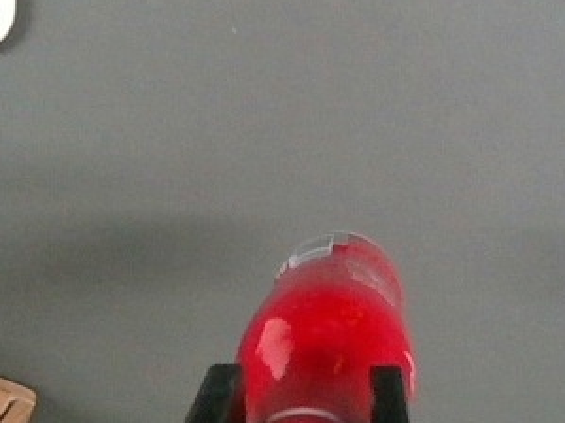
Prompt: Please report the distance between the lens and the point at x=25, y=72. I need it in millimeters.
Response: Approximately 539 millimeters.

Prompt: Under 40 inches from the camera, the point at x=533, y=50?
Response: Yep.

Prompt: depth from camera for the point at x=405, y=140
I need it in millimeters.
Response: Approximately 551 millimeters.

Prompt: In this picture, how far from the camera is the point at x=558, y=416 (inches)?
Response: Approximately 24.6 inches.

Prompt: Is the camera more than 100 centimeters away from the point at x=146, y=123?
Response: Nope.

